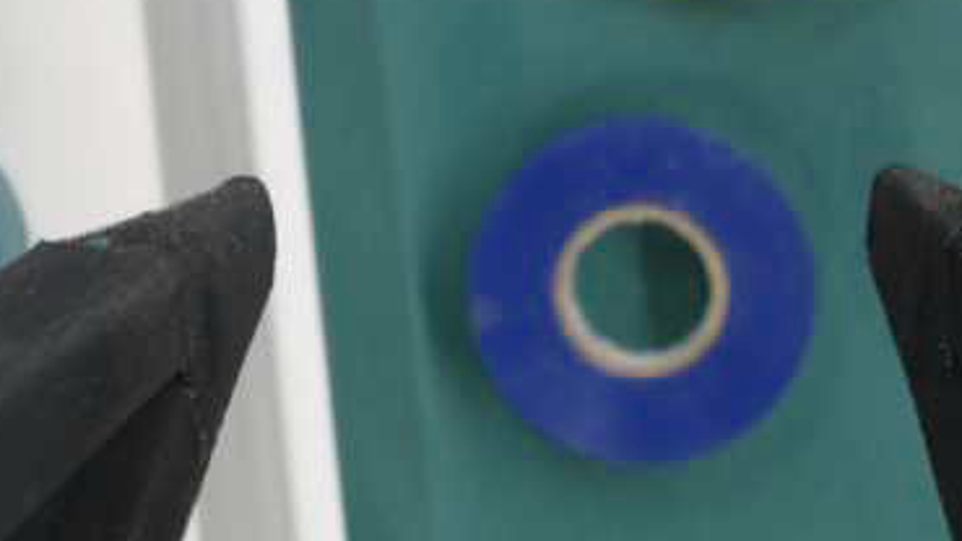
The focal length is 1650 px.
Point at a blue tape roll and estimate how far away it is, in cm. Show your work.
Position in the image: (620, 404)
Opposite edges: (471, 291), (812, 291)
Span in pixels = 812 - 471 = 341 px
Real span ~ 7.4 cm
Depth = focal length * real span / span in pixels = 1650 * 7.4 / 341 = 35.8 cm
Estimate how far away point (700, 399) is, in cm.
35.7
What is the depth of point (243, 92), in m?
0.345
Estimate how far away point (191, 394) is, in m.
0.144
